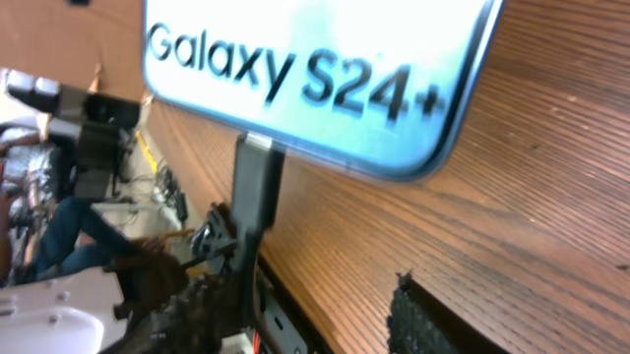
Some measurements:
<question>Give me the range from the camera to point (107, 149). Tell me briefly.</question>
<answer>Approximately 318 cm.</answer>
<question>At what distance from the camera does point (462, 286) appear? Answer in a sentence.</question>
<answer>It's roughly 24 cm from the lens.</answer>
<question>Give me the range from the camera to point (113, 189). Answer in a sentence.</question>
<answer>Point (113, 189) sits about 328 cm away.</answer>
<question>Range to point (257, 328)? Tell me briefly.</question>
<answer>Roughly 36 cm.</answer>
